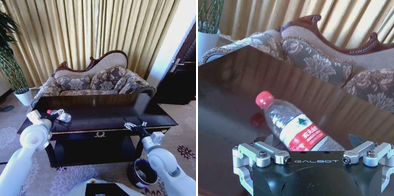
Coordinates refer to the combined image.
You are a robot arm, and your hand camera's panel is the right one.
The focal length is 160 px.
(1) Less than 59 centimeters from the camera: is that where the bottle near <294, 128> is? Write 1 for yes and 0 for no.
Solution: 1
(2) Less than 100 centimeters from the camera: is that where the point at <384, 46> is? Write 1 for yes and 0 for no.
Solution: 0
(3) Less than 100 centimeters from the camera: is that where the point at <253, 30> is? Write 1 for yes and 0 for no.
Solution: 0
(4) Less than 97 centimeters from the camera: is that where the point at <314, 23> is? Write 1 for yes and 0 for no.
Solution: 0
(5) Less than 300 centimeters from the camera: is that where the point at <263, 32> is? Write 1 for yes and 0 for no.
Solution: 1
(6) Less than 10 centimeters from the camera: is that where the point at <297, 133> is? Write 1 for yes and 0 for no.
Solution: 0
